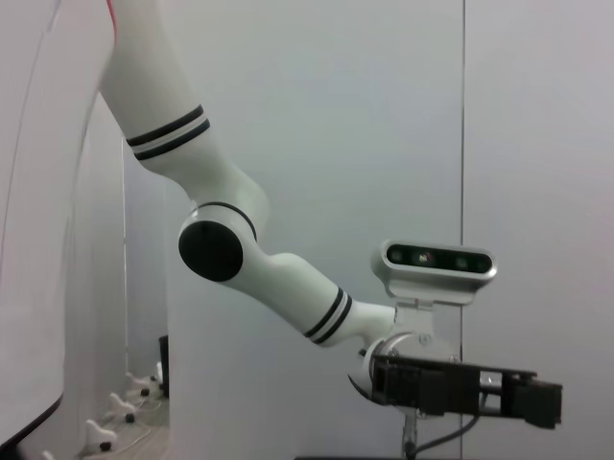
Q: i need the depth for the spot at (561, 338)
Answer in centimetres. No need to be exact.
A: approximately 77 cm
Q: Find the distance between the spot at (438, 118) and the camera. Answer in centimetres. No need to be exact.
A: approximately 75 cm
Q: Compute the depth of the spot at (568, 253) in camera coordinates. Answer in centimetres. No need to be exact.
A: approximately 76 cm
